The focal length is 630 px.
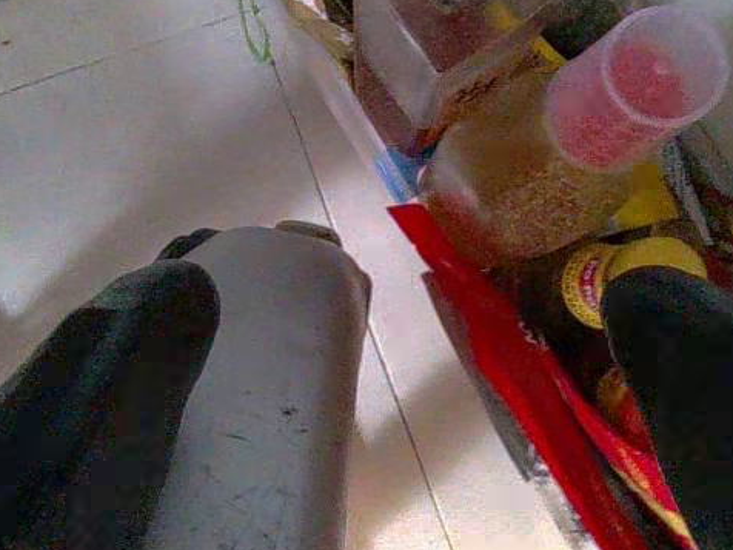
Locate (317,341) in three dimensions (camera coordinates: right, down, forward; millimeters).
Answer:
(-11, 15, 149)

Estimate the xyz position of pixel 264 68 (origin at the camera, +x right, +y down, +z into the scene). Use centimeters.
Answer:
(-9.4, -18.9, 55.9)

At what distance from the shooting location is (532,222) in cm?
23.7

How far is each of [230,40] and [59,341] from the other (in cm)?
54.1

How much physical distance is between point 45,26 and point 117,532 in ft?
1.971

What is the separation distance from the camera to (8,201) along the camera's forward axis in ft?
1.796

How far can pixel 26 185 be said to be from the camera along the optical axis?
0.549 m

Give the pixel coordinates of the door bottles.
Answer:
[518,147]

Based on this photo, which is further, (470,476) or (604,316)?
(470,476)

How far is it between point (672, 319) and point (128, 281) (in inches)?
2.92

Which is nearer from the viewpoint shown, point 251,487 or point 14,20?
point 251,487

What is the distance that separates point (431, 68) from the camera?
0.236 metres

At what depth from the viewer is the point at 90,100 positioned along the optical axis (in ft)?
1.811

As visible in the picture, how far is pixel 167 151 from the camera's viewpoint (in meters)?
0.555

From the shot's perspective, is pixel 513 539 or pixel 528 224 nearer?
pixel 528 224

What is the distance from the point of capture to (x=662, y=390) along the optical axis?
86 mm

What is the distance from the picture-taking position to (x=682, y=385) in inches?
3.20

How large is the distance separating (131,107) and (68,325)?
1.755 ft
